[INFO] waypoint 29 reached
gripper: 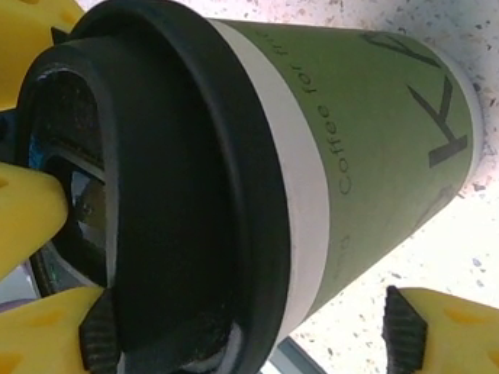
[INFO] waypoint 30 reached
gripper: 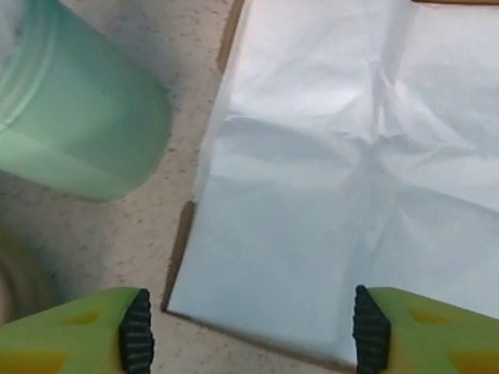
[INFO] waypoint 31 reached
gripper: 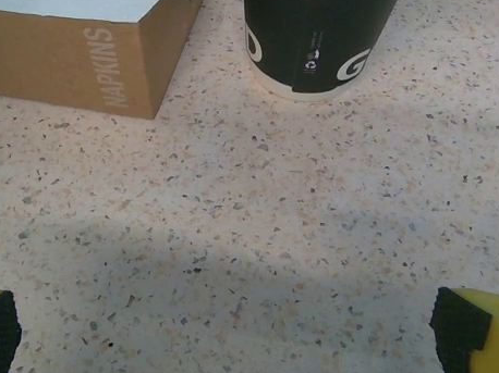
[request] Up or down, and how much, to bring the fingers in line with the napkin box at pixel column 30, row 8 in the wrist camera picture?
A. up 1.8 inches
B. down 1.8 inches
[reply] A.
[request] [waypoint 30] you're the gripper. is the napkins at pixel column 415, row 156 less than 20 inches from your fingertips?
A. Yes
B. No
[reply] A.
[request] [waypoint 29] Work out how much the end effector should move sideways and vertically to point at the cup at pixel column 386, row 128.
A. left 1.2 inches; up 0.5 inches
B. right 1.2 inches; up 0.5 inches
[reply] B.
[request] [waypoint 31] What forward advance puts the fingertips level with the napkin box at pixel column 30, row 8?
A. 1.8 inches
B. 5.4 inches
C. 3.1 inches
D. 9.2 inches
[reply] B.
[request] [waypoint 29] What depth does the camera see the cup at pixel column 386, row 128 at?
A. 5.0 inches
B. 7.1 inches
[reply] A.
